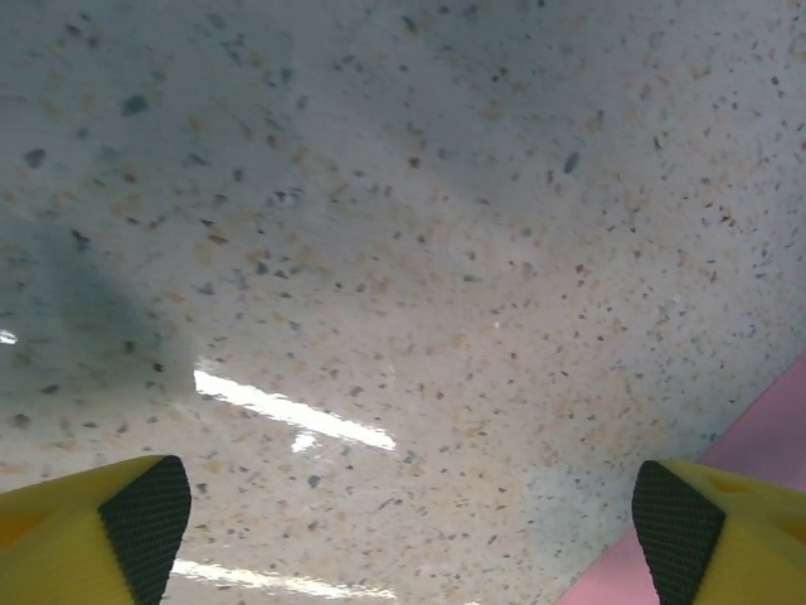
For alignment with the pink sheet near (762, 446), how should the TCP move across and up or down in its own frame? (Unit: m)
Right: 0.147 m, down: 0.073 m
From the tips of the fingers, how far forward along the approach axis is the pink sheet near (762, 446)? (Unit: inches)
3.5 in
